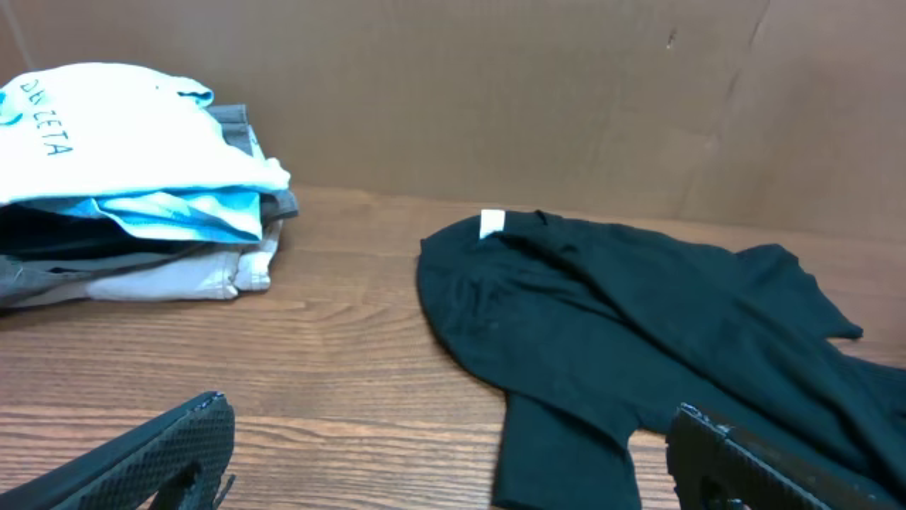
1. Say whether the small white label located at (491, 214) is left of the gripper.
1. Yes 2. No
2
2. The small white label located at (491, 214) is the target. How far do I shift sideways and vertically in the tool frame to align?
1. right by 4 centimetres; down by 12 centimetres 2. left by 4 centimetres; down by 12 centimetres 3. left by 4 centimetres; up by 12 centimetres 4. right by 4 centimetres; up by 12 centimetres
1
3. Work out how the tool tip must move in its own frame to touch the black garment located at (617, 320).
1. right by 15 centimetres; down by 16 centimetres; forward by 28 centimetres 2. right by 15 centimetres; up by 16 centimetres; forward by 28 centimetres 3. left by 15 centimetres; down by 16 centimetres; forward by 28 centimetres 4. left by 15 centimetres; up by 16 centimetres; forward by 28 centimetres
1
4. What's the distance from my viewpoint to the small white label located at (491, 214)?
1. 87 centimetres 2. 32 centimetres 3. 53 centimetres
3
